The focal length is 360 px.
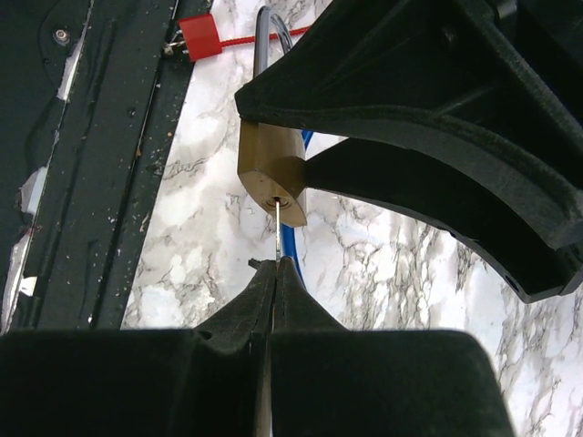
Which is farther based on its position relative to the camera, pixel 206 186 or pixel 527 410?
pixel 527 410

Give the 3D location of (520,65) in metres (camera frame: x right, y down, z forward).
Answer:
(0.048, -0.033, 0.075)

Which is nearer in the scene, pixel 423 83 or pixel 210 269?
pixel 423 83

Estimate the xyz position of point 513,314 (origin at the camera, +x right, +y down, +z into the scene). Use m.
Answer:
(0.308, 0.132, 0.497)

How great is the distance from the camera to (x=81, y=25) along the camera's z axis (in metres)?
0.29

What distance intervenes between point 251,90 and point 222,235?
0.23 metres

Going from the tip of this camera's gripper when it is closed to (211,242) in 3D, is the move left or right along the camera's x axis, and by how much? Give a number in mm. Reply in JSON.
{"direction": "left", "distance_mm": 73}

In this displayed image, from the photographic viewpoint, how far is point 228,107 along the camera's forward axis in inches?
13.49

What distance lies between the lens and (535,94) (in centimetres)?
7.2

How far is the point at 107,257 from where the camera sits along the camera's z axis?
0.31m

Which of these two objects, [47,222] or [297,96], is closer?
[297,96]

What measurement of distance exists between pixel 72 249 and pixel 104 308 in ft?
0.19

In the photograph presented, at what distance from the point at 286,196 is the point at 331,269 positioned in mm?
250

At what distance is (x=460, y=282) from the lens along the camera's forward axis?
0.46m

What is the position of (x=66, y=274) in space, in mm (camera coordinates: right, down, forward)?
(-195, 46, 302)

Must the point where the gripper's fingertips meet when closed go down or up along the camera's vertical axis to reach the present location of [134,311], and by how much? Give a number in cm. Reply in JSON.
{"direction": "down", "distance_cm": 6.3}

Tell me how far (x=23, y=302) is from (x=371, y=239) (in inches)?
13.19

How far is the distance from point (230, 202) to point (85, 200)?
0.413 feet

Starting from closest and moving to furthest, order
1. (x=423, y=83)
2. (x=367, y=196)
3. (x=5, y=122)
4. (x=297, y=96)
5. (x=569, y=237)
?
(x=569, y=237) < (x=423, y=83) < (x=297, y=96) < (x=367, y=196) < (x=5, y=122)

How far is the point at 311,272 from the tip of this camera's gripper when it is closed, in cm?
23.8

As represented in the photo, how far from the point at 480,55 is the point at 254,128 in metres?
0.08

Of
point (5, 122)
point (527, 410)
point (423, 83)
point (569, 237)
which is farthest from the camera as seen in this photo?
point (527, 410)

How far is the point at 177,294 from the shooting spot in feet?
1.10

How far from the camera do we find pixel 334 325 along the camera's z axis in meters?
0.08

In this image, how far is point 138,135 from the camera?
0.32 meters

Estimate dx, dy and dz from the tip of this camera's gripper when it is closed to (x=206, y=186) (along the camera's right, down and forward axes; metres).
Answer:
(-0.077, -0.052, 0.190)

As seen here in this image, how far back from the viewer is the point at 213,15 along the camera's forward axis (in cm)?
33.3
